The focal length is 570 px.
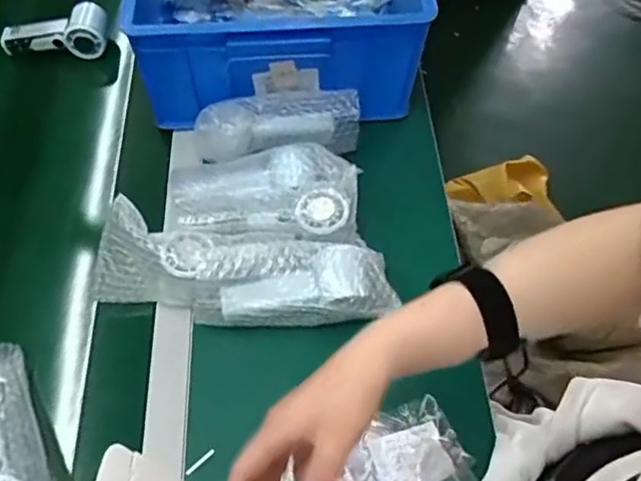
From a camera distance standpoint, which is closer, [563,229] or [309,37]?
[563,229]

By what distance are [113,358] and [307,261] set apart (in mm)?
257

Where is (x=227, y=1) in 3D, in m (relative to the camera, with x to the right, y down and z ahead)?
(-0.134, -0.340, 0.810)

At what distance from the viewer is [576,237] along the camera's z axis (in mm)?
391

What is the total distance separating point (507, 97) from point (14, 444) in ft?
5.50

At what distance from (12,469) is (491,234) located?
0.73 meters

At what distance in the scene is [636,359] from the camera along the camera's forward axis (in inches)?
32.35

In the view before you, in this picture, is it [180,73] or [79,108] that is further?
[79,108]

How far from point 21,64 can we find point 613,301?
804 millimetres

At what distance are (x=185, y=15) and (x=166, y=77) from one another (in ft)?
0.69

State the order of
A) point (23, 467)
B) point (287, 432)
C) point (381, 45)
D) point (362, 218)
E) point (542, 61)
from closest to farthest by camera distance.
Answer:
point (287, 432) → point (23, 467) → point (381, 45) → point (362, 218) → point (542, 61)

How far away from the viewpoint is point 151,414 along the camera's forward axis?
0.56 m

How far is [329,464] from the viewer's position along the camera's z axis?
1.039 ft

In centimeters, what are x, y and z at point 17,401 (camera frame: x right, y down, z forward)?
(-29.3, 15.6, 53.1)

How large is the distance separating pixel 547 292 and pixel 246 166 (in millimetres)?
373

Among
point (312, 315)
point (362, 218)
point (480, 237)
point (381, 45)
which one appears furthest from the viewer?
point (480, 237)

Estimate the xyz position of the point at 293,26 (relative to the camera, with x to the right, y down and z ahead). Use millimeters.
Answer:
(-30, -229, 613)

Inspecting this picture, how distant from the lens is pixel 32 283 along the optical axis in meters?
0.76

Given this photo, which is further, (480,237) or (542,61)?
(542,61)

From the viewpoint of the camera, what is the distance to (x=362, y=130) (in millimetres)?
753

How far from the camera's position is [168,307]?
0.60 m

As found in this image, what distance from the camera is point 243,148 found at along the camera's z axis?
0.67 meters

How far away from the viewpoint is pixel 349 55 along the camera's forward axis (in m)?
0.66
